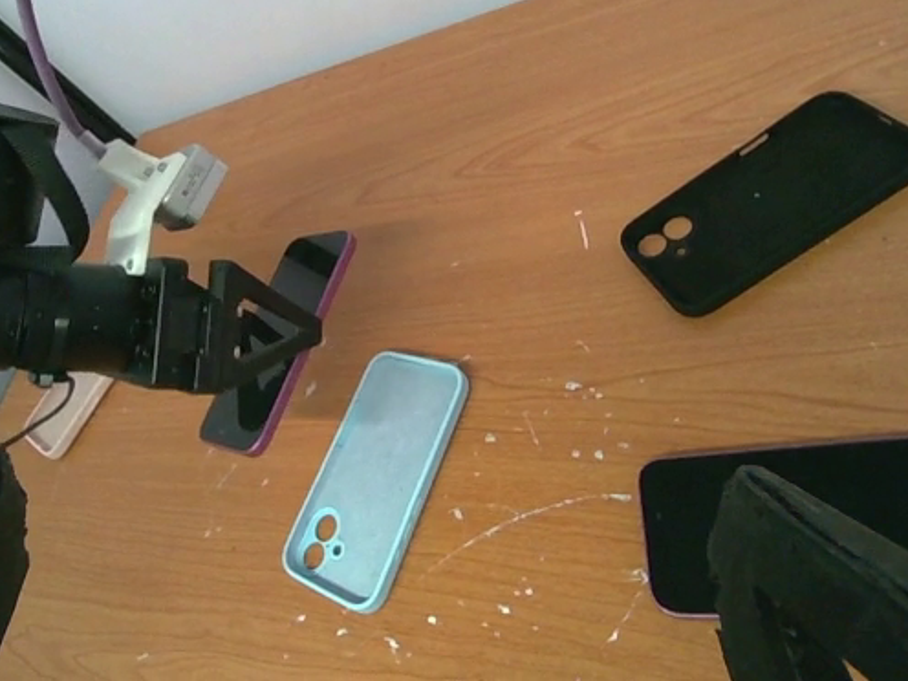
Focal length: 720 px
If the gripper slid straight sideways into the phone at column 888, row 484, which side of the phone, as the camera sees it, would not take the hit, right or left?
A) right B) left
A)
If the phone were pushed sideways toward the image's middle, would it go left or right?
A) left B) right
A)
